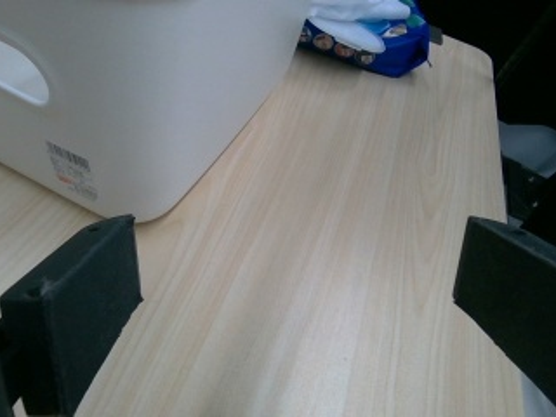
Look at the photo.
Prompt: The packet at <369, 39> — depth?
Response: about 0.374 m

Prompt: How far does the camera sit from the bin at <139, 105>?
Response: about 0.156 m

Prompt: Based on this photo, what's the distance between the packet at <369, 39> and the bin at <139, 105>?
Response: about 0.291 m

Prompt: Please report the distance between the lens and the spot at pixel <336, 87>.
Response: about 0.384 m

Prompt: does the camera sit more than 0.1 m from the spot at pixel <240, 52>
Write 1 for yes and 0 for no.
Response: 1

